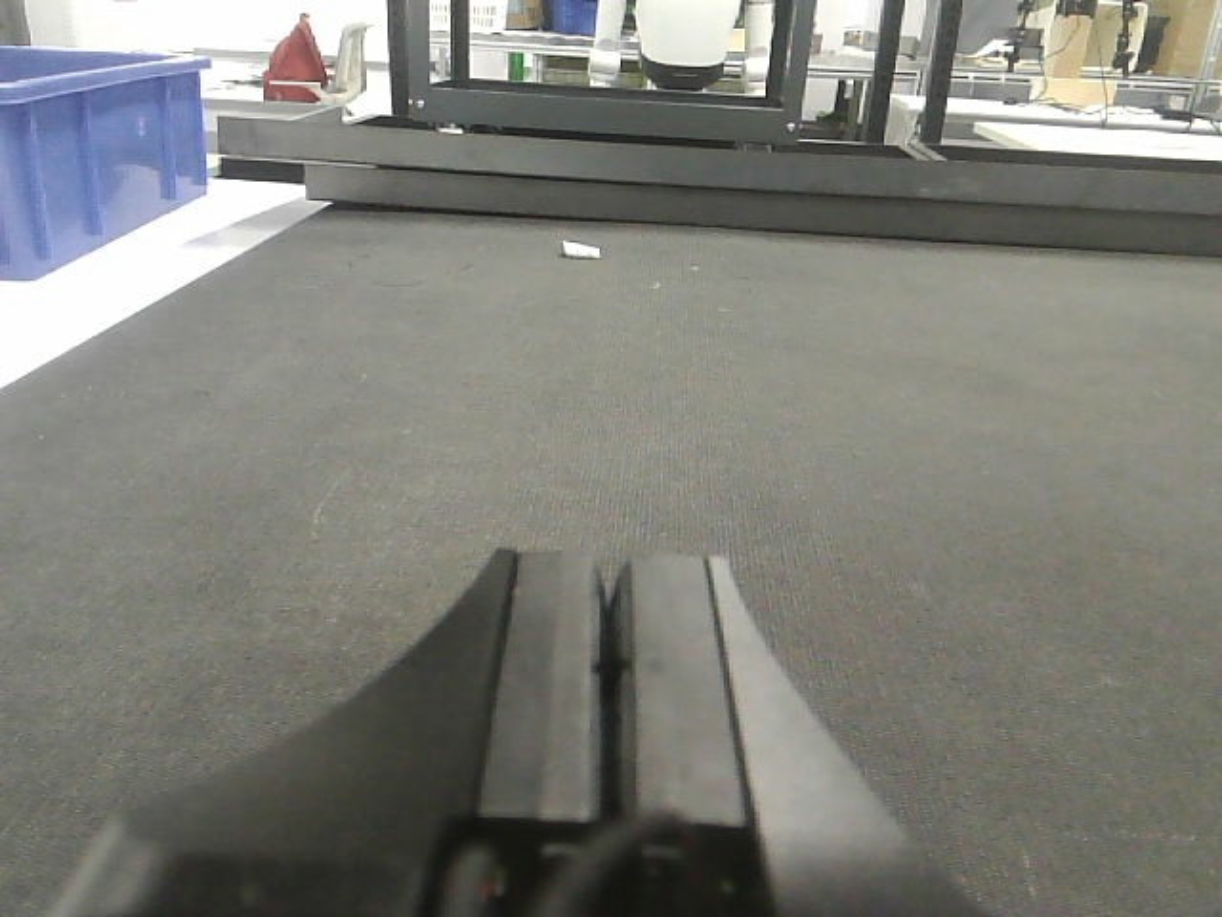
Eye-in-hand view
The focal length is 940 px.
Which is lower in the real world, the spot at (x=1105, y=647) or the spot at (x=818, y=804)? spot at (x=1105, y=647)
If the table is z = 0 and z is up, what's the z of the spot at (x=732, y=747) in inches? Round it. 6
